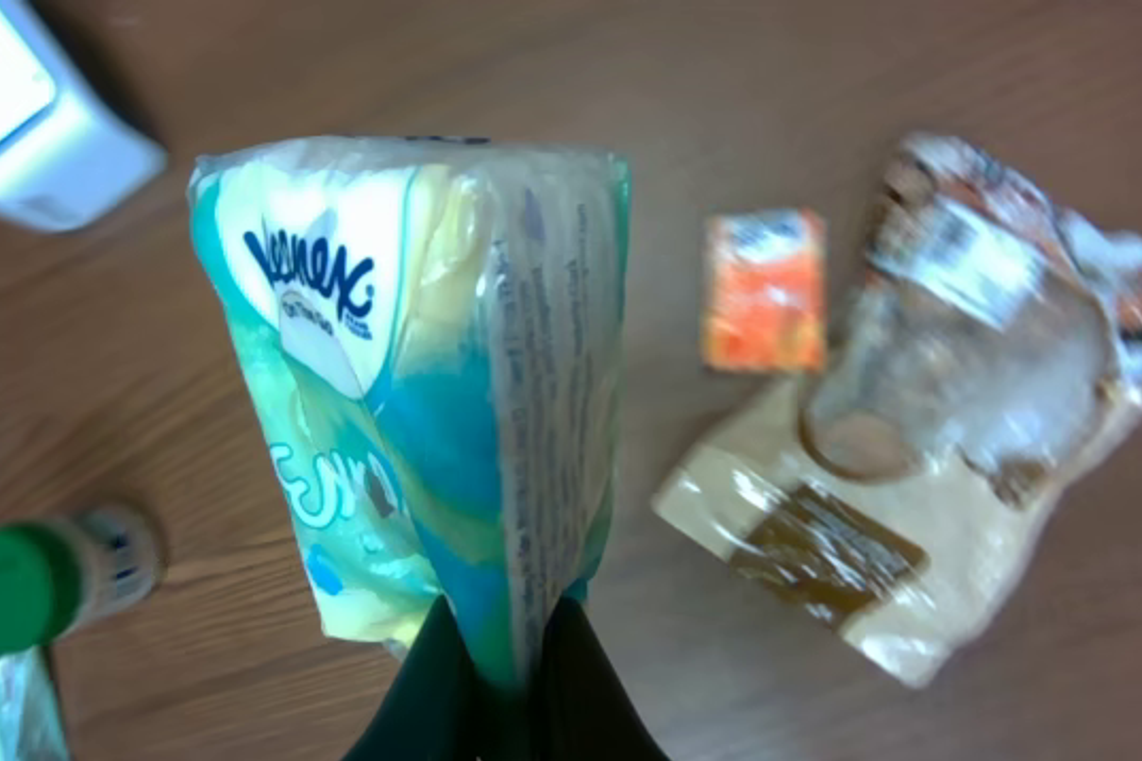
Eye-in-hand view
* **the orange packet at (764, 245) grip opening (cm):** 5.0
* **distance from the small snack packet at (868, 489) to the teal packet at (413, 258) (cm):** 31.9
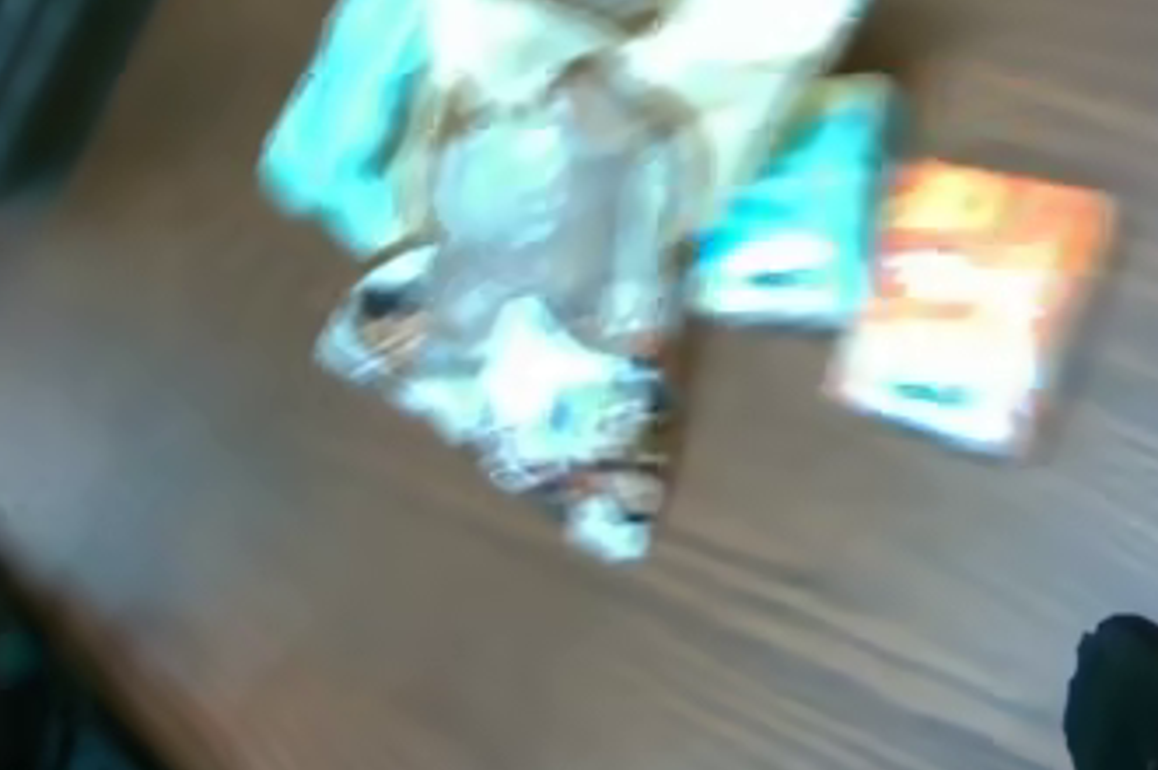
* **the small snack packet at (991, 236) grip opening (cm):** 5.6
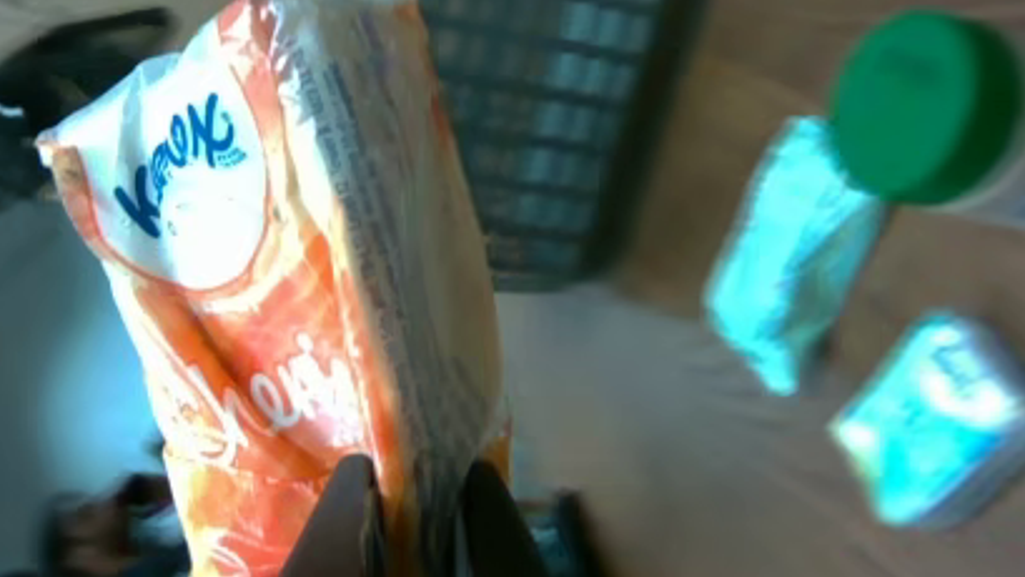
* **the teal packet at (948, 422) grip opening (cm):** 7.8
